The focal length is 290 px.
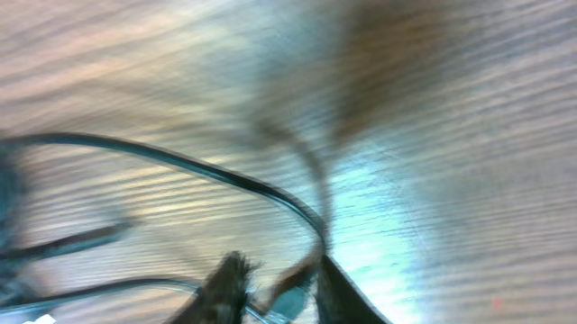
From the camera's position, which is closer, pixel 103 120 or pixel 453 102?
pixel 453 102

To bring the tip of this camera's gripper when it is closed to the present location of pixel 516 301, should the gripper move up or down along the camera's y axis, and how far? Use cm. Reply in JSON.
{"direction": "down", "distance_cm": 3.0}

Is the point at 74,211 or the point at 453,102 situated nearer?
the point at 453,102

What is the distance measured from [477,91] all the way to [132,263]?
0.186 m

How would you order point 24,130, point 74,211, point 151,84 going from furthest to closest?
point 74,211 > point 24,130 > point 151,84

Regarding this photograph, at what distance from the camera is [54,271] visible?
0.612 feet

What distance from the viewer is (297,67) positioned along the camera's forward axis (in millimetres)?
98

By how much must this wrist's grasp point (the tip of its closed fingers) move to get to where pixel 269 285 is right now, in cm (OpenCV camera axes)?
(-0.9, 3.3, 6.2)

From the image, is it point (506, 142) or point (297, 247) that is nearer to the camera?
point (506, 142)

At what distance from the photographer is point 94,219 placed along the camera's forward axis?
154mm

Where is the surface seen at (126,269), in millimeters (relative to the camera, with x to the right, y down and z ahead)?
(-95, 65, 172)

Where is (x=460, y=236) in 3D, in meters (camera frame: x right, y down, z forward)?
(0.072, 0.032, 0.120)

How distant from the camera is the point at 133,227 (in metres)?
0.152

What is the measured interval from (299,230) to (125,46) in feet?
0.333

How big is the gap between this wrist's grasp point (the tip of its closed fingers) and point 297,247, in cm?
4.5

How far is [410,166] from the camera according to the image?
0.109m

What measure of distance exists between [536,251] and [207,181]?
14.0cm

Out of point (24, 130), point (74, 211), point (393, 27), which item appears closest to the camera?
point (393, 27)

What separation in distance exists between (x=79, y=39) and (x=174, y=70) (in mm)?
37

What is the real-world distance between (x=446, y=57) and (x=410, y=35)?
0.013 metres

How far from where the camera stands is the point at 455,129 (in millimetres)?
99

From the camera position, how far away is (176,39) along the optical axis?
0.100 meters

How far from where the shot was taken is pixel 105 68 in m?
0.110

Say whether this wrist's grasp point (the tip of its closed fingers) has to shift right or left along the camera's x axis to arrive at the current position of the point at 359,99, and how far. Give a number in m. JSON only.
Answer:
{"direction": "right", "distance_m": 0.025}

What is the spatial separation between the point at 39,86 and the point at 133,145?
43 millimetres

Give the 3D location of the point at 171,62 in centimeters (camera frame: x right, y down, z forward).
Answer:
(-4.1, -3.5, 10.4)

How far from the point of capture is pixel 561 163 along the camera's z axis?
98 millimetres
